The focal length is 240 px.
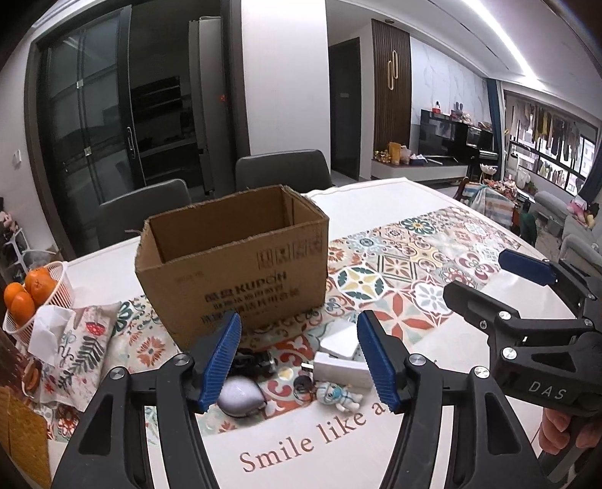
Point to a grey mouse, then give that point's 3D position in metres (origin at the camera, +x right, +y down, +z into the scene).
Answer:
(240, 396), at (-0.065, 0.163, 0.208)

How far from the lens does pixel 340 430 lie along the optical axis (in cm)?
19.1

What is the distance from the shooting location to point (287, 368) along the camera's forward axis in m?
0.264

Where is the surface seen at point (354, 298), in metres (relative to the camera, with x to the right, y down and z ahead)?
(0.087, 0.086, 0.363)

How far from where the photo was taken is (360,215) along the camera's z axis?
0.614m

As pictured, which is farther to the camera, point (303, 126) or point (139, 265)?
point (303, 126)

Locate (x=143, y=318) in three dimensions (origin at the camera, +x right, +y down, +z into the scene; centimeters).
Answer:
(-27.5, 12.6, 32.6)

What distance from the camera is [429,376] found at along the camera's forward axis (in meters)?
0.062

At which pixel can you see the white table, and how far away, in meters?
(301, 453), 0.170 meters

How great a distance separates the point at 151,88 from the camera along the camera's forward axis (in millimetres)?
2140

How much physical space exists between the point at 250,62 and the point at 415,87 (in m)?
2.456

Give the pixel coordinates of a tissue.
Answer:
(48, 331)

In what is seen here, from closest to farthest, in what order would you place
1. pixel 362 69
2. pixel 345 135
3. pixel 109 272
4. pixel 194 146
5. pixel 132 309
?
1. pixel 132 309
2. pixel 109 272
3. pixel 362 69
4. pixel 194 146
5. pixel 345 135

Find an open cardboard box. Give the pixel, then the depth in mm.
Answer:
[240, 263], 243 mm

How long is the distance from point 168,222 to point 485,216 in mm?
869

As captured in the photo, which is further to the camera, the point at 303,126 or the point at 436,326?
the point at 303,126

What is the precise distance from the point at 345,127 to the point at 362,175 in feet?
2.607

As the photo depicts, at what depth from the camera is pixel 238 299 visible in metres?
0.268

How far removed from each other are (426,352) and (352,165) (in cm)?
323.6

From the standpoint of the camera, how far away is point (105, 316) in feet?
0.919

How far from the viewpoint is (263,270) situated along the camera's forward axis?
26.1 cm
